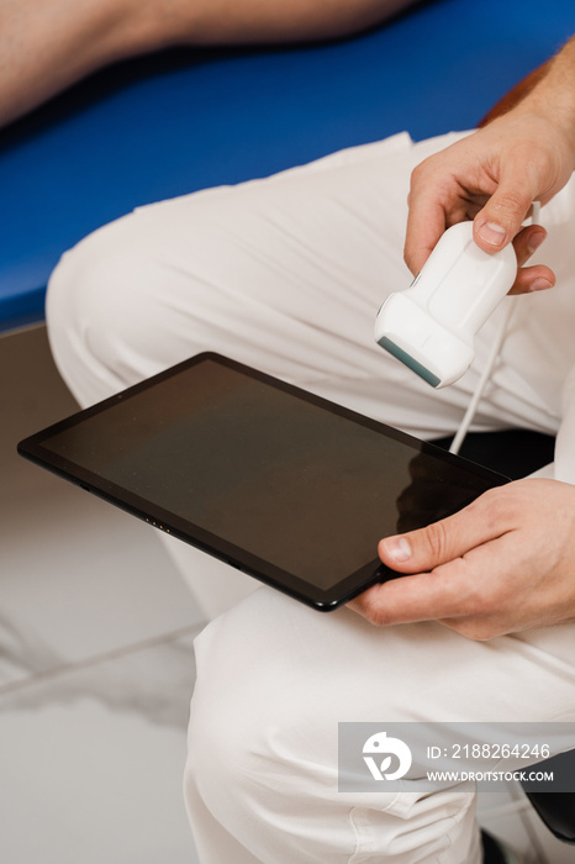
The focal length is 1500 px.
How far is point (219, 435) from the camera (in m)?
0.844
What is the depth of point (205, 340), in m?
0.974
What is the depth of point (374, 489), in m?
0.798
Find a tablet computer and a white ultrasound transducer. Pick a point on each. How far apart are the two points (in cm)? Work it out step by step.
Tablet computer: pixel (259, 475), depth ≈ 80.9 cm
White ultrasound transducer: pixel (446, 306), depth ≈ 79.4 cm
Offset across the image ≈ 13.4 cm
Depth offset = 80.9 − 79.4 = 1.5 cm
Distance = √(offset across the image² + depth offset²) = √(13.4² + 1.5²) = 13.5 cm
